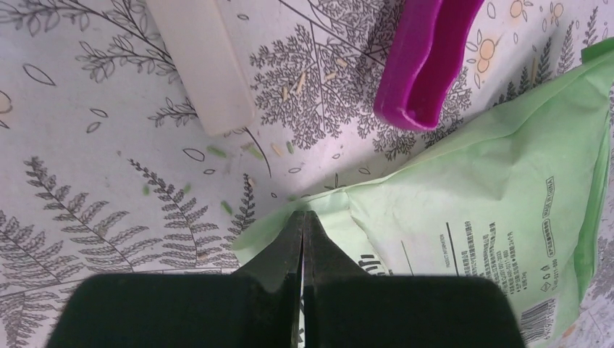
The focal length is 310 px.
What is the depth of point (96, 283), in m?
0.03
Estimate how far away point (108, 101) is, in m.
0.10
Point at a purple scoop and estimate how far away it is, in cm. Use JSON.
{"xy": [427, 50], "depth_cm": 10.9}
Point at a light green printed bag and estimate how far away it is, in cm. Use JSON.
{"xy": [484, 210], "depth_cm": 16.7}
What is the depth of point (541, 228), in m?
0.18
